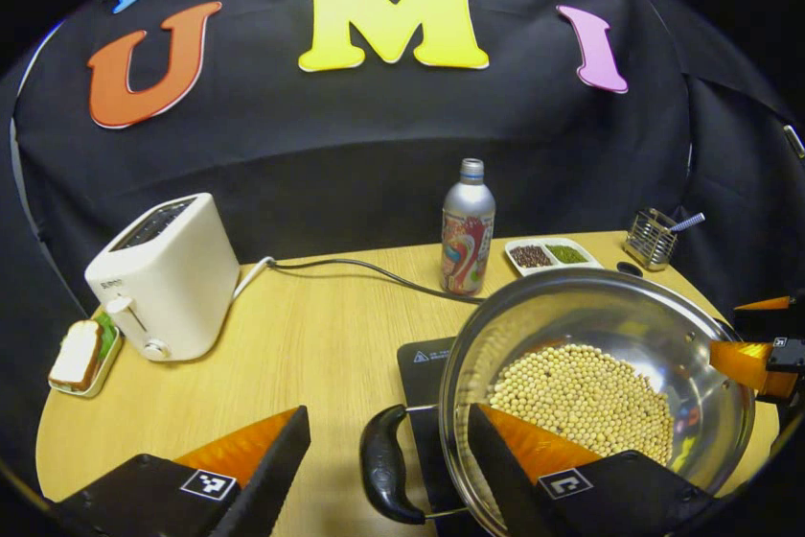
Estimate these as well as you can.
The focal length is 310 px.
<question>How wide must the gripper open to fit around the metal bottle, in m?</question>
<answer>0.056 meters.</answer>
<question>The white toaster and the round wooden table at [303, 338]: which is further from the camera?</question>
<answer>The round wooden table.</answer>
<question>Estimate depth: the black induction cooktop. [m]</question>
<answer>0.238 meters.</answer>
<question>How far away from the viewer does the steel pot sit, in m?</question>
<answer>0.195 meters.</answer>
